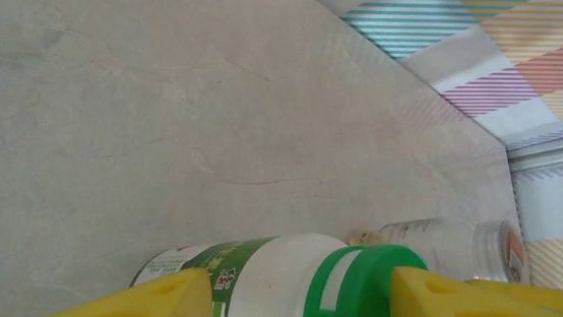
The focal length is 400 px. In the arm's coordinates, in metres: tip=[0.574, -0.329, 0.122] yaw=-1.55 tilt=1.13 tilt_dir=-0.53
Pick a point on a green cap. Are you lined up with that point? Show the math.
Green cap: pixel (361, 305)
Spot straight below the gripper: (299, 289)
Error right in the picture ~ 0.004 m
Error up in the picture ~ -0.004 m
Picture right, in the arm's axes = (cos(yaw), sin(yaw)) = (cos(-1.55), sin(-1.55)) = (0.021, -1.000)
Picture up, in the arm's axes = (-sin(yaw), cos(yaw)) = (1.000, 0.021)
Move = error right * picture right + error up * picture up = 0.004 * (0.021, -1.000) + (-0.004) * (1.000, 0.021) = (-0.004, -0.004) m
Goal = tip + move = (0.574, -0.329) + (-0.004, -0.004) = (0.570, -0.333) m
Length of the move = sqrt((-0.004)**2 + (-0.004)**2) = 0.006 m
Lined up (within 0.02 m)? 0.006 < 0.02, so yes
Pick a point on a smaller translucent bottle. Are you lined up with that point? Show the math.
Smaller translucent bottle: pixel (440, 247)
Spot straight below the gripper: (299, 289)
Error right in the picture ~ 0.140 m
Error up in the picture ~ 0.028 m
Picture right, in the arm's axes = (cos(yaw), sin(yaw)) = (cos(-1.55), sin(-1.55)) = (0.021, -1.000)
Picture up, in the arm's axes = (-sin(yaw), cos(yaw)) = (1.000, 0.021)
Move = error right * picture right + error up * picture up = 0.140 * (0.021, -1.000) + 0.028 * (1.000, 0.021) = (0.031, -0.139) m
Goal = tip + move = (0.574, -0.329) + (0.031, -0.139) = (0.605, -0.468) m
Length of the move = sqrt(0.031**2 + (-0.139)**2) = 0.142 m
Lined up (within 0.02 m)? 0.142 >= 0.02, so no
